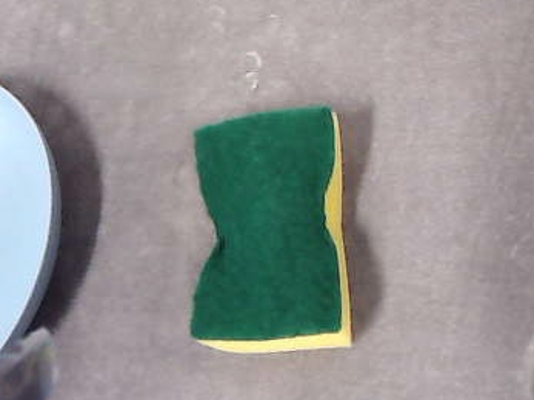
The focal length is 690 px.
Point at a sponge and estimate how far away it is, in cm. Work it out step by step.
Position in the image: (271, 293)
Edge pixels: (258, 115), (272, 351)
Size in pixels = √((272 − 258)² + (351 − 115)²) = 236 px
Real size ≈ 10.4 cm
Distance from the camera = focal length × real size / size in pixels = 690 × 10.4 / 236 = 30.4 cm
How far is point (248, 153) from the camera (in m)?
0.30
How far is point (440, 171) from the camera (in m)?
0.31
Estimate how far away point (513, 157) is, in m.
0.30
